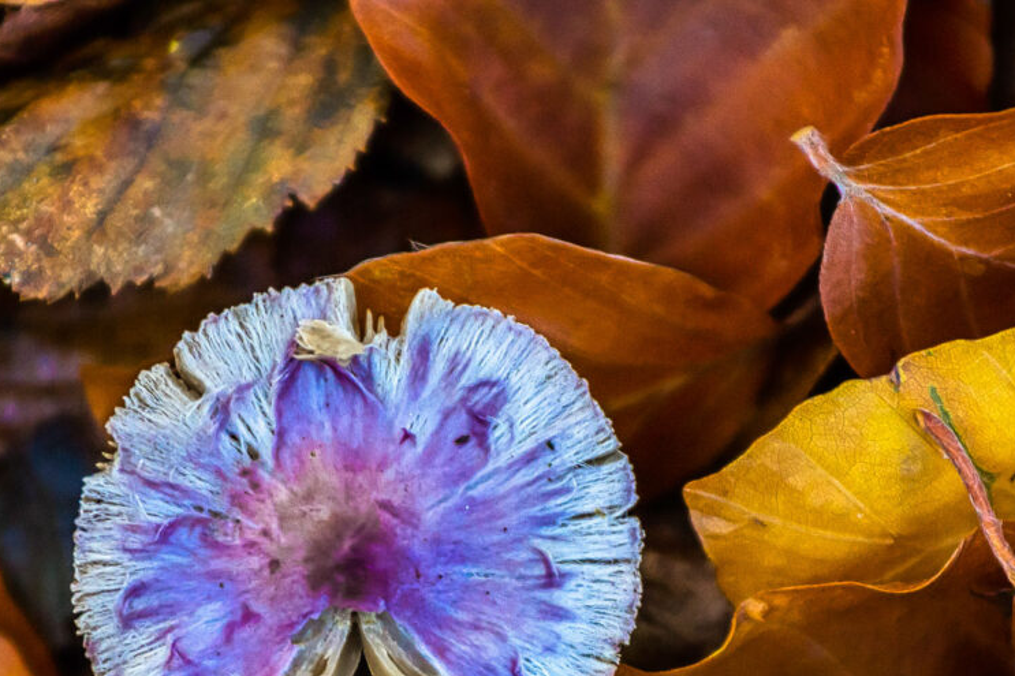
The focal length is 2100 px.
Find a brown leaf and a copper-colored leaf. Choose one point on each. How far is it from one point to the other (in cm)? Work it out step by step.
Brown leaf: pixel (843, 660), depth: about 13.7 cm
Copper-colored leaf: pixel (608, 336), depth: about 14.0 cm
Gap in the image plane: about 2.6 cm
Depth gap = 14.0 - 13.7 = 0.3 cm
Distance = sqrt(gap in the image plane^2 + depth gap^2) = sqrt(2.6^2 + 0.3^2) = 2.6 cm
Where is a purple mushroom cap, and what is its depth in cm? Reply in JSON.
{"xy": [355, 541], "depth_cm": 13.0}
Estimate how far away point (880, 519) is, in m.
0.134
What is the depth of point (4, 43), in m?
0.147
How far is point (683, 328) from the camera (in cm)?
14.1
